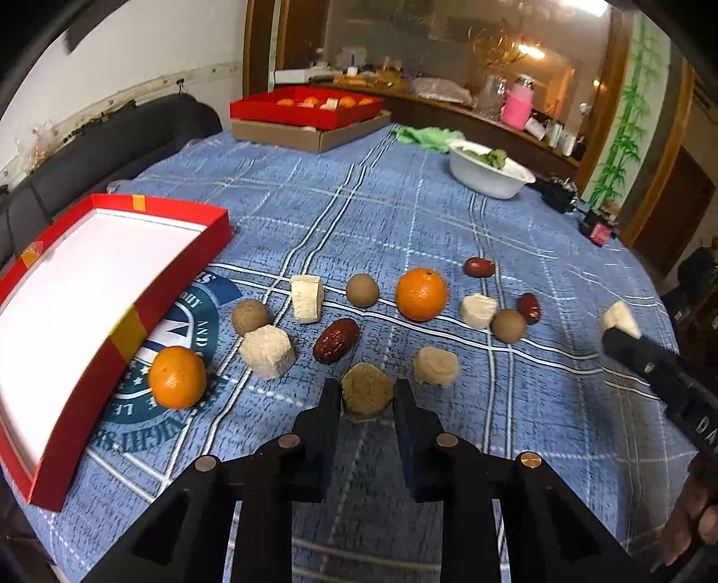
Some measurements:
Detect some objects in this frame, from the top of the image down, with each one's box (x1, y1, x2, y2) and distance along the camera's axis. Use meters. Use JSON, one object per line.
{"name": "red tray", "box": [230, 86, 384, 130], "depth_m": 0.358}
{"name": "brown cardboard box", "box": [232, 110, 390, 153], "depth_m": 0.358}
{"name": "white bowl", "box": [448, 139, 536, 200], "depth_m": 0.323}
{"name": "green leafy vegetable", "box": [460, 148, 508, 170], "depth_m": 0.340}
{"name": "red date", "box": [464, 257, 495, 278], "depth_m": 0.217}
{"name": "white yam piece", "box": [290, 275, 324, 323], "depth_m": 0.154}
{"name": "red date", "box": [517, 293, 541, 325], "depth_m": 0.191}
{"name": "white yam piece", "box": [460, 294, 498, 330], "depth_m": 0.180}
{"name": "red date", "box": [313, 318, 359, 365], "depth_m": 0.149}

